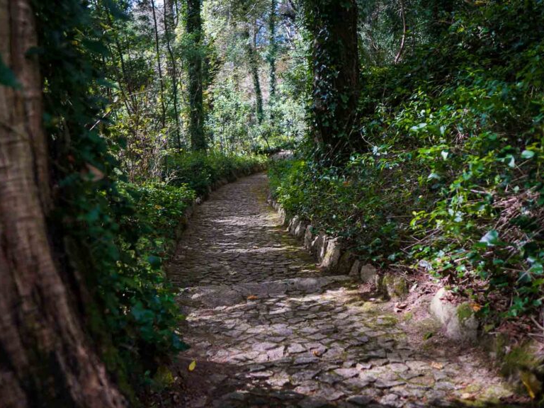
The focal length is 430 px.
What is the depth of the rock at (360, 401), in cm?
248.2
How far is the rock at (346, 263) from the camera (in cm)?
523.8
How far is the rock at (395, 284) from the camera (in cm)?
403.5
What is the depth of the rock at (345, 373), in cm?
283.2
